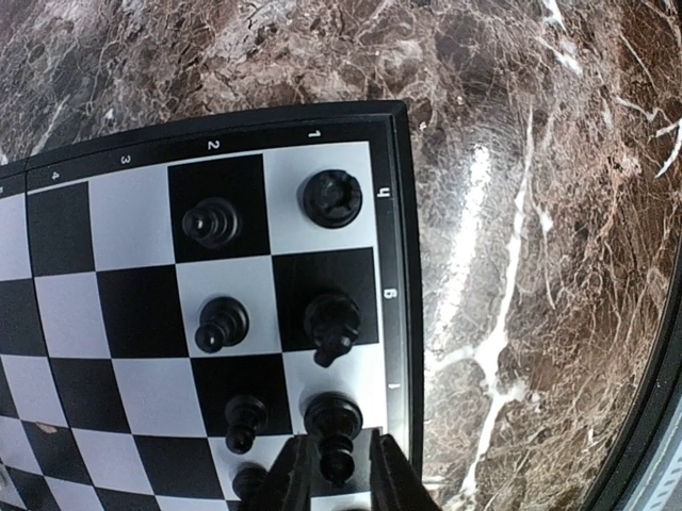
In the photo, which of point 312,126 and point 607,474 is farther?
point 607,474

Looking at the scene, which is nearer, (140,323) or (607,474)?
(140,323)

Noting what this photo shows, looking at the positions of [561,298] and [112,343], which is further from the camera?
[561,298]

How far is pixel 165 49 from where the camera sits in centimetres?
11.8

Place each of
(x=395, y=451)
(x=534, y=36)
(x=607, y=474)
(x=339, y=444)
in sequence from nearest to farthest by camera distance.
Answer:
(x=395, y=451), (x=339, y=444), (x=534, y=36), (x=607, y=474)

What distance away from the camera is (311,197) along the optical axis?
10.5cm

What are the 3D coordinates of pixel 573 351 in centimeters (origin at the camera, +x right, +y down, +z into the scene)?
(11.1, 4.4, 13.9)

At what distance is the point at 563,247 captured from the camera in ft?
0.439

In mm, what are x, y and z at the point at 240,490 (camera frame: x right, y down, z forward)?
(-34, 86, 114)

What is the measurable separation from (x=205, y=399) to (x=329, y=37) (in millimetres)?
139

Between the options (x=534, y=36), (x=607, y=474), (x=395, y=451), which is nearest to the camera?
(x=395, y=451)

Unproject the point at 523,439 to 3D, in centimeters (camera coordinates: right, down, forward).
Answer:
(9.1, 8.6, 14.3)

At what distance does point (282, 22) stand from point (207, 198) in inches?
2.95

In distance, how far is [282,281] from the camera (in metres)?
0.112

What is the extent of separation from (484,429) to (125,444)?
0.151m

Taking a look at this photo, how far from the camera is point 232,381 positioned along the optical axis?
114 mm

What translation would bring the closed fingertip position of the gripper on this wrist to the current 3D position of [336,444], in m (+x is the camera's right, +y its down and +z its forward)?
(-0.001, 0.004, 0.011)

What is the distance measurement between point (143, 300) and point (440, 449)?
134mm

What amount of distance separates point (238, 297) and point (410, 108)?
0.090 meters

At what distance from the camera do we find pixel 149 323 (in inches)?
4.37

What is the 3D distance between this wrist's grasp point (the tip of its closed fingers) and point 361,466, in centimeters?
3.7

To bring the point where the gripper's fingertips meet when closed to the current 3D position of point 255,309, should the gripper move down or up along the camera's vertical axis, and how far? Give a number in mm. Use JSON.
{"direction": "up", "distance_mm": 38}

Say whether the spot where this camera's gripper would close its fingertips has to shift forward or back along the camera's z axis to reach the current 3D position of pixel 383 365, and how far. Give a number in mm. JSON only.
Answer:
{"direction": "forward", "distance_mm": 24}

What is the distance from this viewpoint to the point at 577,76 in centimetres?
12.7

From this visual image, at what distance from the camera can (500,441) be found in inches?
5.58

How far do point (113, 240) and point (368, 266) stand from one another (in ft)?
0.279

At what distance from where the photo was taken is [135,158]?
10.6 cm
